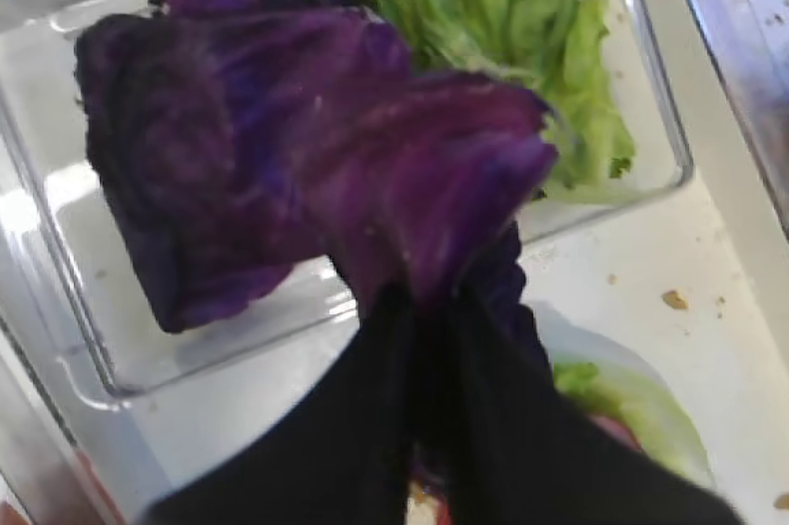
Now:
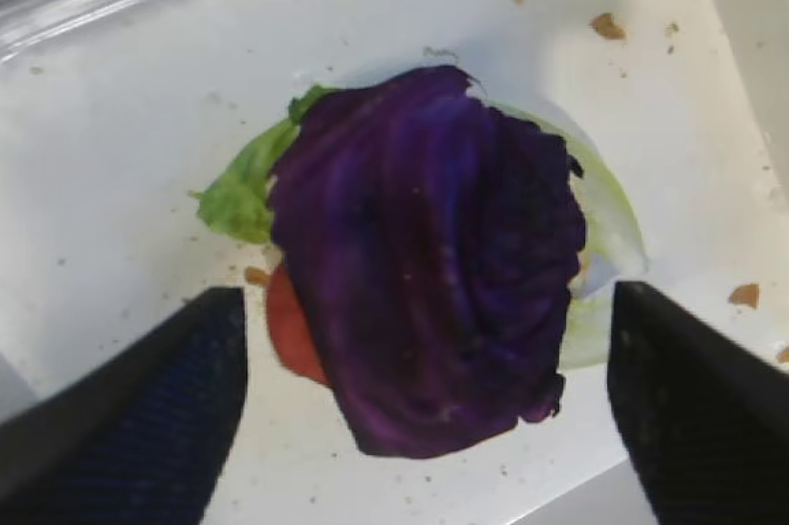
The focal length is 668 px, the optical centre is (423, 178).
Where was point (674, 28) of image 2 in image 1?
[722, 300]
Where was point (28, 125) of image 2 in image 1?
[267, 373]
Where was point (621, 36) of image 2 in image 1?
[684, 307]
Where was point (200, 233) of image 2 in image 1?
hidden
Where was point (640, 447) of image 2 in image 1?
on the gripper
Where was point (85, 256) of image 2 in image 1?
hidden
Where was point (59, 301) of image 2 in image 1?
hidden
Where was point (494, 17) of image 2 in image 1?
[594, 293]
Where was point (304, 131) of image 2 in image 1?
hidden
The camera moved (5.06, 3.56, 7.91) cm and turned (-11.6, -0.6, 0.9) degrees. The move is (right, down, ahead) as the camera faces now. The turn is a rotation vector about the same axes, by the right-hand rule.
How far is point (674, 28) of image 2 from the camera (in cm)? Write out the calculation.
Same point in image 1: (722, 300)
Lens distortion: small
Without the rotation = (722, 300) rotated by (11.6, 0.6, -0.9) degrees = (727, 159)
Shift in y = 159 - 28 = 131 px
Pixels from centre = 159 - 178 = -19 px
Depth = (focal length * move down - pixels from centre * move ahead) / shift = (668 * 3.56 - (-19) * 7.91) / 131 = (2378.08 - (-150.29)) / 131 = 2528.37 / 131 = 19.3 cm
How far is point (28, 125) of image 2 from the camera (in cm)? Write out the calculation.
Same point in image 1: (267, 373)
Lens distortion: small
Without the rotation = (267, 373) rotated by (11.6, 0.6, -0.9) degrees = (282, 235)
Shift in x = 282 - 28 = 254 px
Pixels from centre = 282 - 423 = -141 px
Depth = (focal length * move right - pixels from centre * move ahead) / shift = (668 * 5.06 - (-141) * 7.91) / 254 = (3380.08 - (-1115.31)) / 254 = 4495.39 / 254 = 17.7 cm
